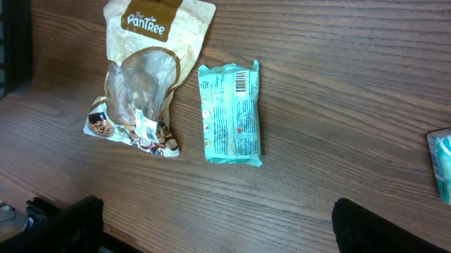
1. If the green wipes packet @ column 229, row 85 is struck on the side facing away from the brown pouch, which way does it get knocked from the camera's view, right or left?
left
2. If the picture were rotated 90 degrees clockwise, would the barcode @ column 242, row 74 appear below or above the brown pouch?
below
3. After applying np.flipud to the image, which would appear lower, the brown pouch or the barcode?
the brown pouch
